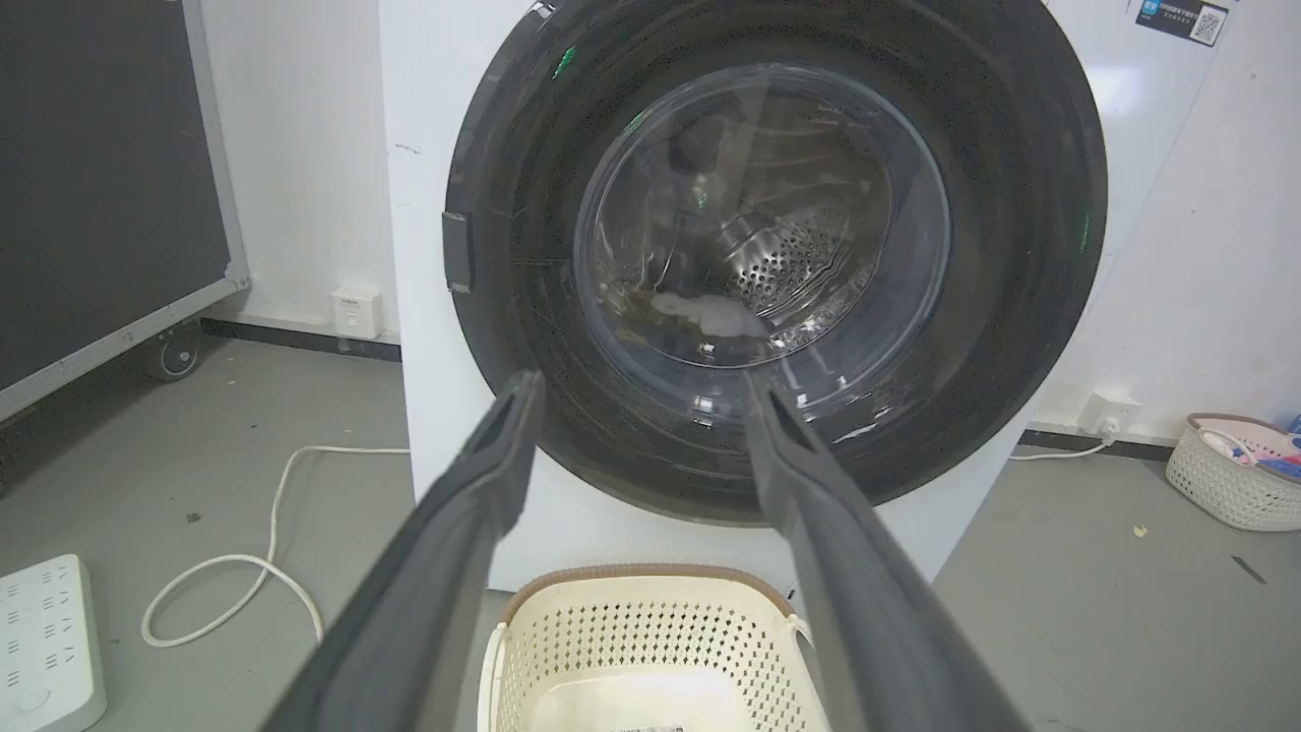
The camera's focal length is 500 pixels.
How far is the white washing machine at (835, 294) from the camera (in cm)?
39.7
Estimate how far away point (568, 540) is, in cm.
56.9
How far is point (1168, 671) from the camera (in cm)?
64.9
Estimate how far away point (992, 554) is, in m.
0.82
